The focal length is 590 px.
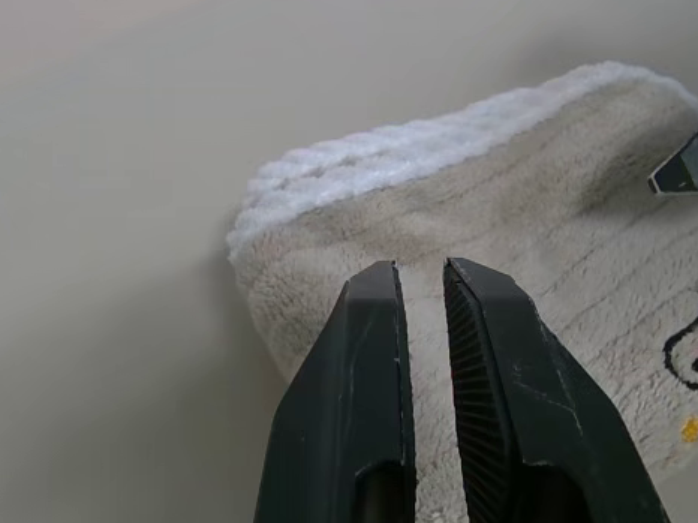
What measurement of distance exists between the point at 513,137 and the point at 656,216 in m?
0.05

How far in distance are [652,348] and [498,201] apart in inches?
2.32

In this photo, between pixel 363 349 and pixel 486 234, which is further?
pixel 486 234

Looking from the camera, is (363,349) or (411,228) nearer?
(363,349)

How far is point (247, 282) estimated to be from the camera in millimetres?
154

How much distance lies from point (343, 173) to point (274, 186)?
0.067ft

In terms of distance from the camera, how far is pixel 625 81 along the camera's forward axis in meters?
0.19

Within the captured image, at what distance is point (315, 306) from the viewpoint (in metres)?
0.14

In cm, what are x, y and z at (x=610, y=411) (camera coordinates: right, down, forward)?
(2.9, 1.6, 6.4)

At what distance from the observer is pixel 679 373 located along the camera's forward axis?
0.14 metres

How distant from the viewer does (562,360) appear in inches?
2.72

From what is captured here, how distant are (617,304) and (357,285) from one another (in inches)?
3.63

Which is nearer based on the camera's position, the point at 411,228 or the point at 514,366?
the point at 514,366

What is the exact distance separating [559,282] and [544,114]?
0.206 ft

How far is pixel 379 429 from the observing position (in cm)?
6.1

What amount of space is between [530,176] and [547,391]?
123 mm

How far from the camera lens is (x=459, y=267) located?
0.09m

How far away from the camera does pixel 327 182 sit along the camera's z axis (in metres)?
0.17

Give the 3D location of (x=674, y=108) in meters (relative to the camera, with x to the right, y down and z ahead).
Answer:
(0.103, -0.048, 0.180)

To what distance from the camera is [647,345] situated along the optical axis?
0.458ft

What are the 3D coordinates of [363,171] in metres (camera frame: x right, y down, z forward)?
(0.004, -0.027, 0.174)
